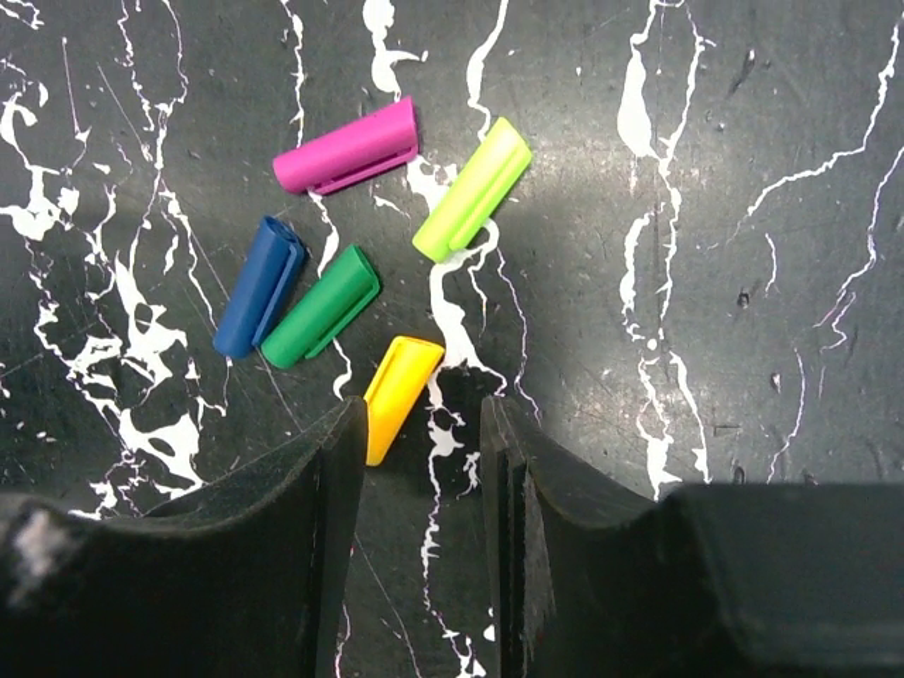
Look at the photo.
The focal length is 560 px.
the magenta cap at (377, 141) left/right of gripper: left
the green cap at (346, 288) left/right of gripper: left
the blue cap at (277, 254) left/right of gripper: left
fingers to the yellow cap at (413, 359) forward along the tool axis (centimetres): 1.6
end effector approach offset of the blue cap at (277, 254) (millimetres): 37
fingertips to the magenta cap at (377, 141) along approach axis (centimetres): 5.2
